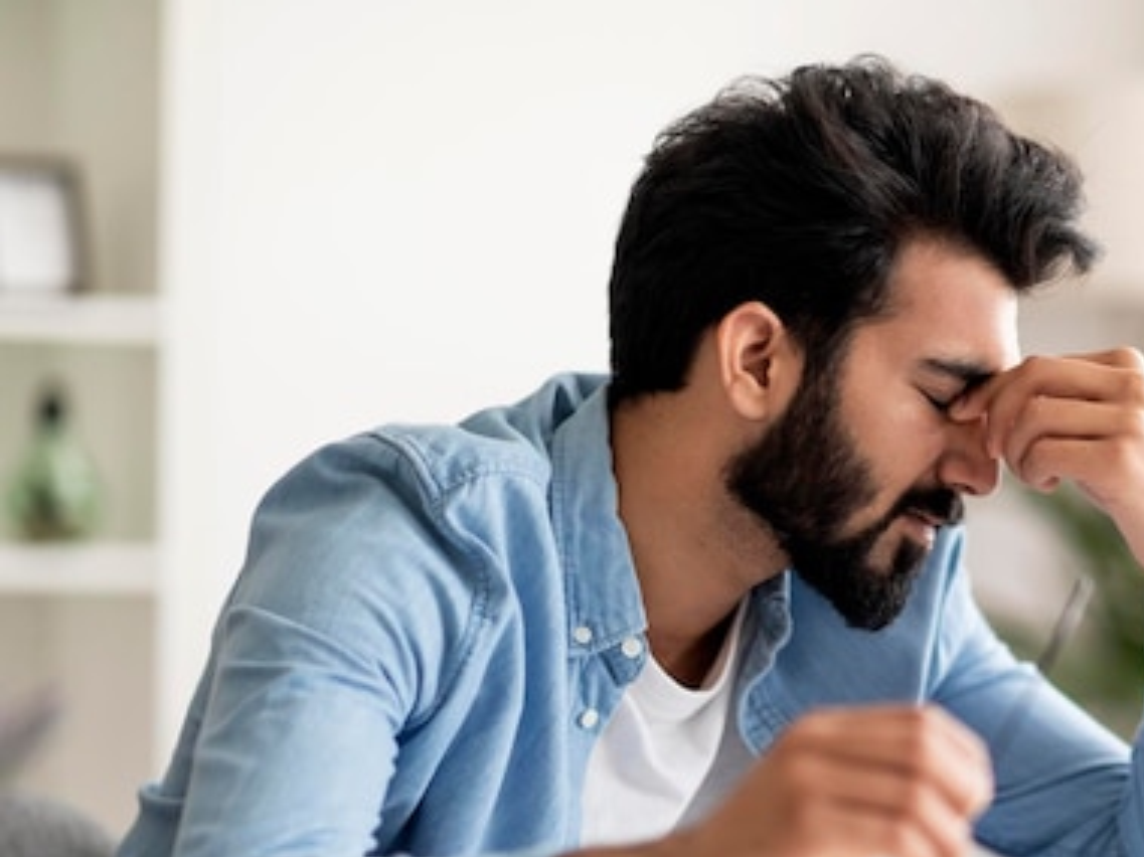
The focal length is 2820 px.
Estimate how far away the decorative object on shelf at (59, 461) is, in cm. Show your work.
Edges: (53, 379), (53, 542)
True size ≈ 18.2 cm
Size in the image = 542 - 379 = 163 px
Distance = focal length · true size / size in the image = 2820 · 18.2 / 163 = 314.9 cm
